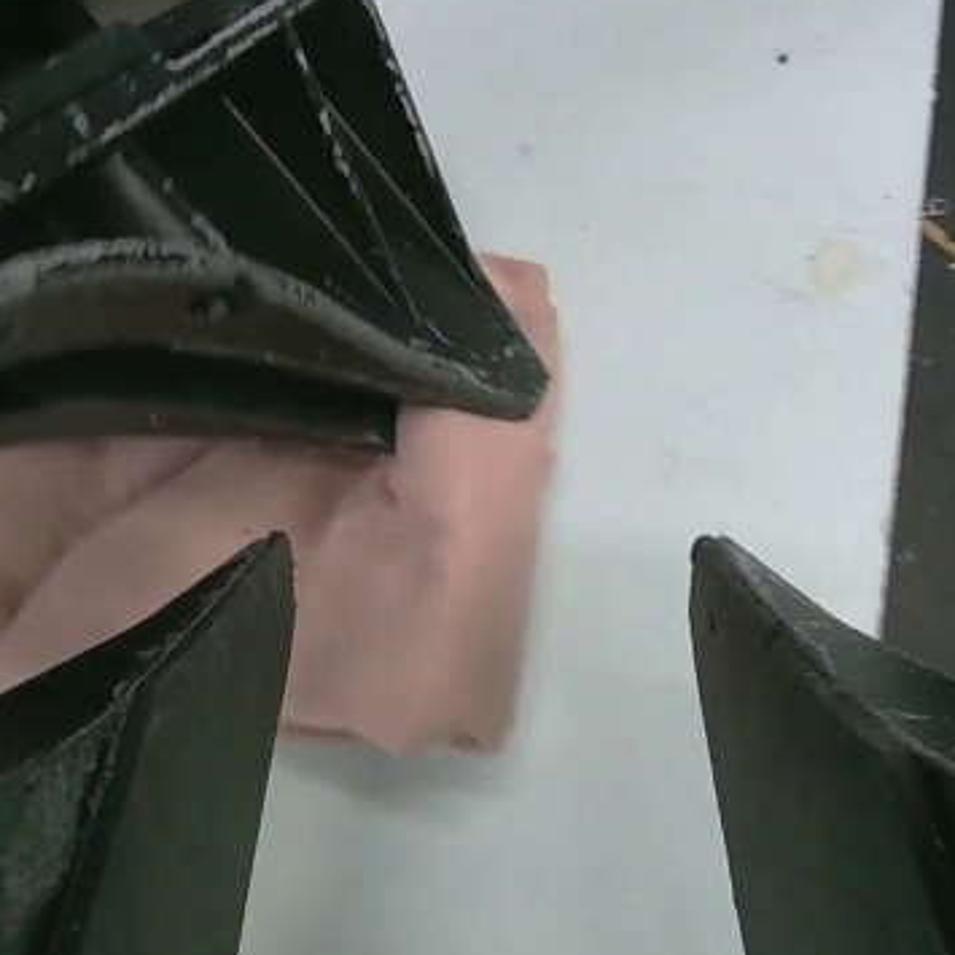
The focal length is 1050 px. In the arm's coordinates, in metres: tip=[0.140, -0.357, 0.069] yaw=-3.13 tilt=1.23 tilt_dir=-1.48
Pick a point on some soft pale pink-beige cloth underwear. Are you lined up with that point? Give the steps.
Soft pale pink-beige cloth underwear: pixel (65, 542)
Spot straight below the gripper: (561, 636)
Gap right in the picture ≈ -0.099 m
Gap up in the picture ≈ 0.020 m
Picture right, in the arm's axes = (cos(yaw), sin(yaw)) = (cos(-3.13), sin(-3.13)) = (-1.000, -0.012)
Picture up, in the arm's axes = (-sin(yaw), cos(yaw)) = (0.012, -1.000)
Move = gap right × picture right + gap up × picture up = -0.099 × (-1.000, -0.012) + 0.020 × (0.012, -1.000) = (0.099, -0.019) m
Goal = tip + move = (0.140, -0.357) + (0.099, -0.019) = (0.239, -0.376) m
Distance to move = √(0.099² + (-0.019)²) = 0.101 m
Lined up (within 0.02 m)? 0.101 ≥ 0.02, so no
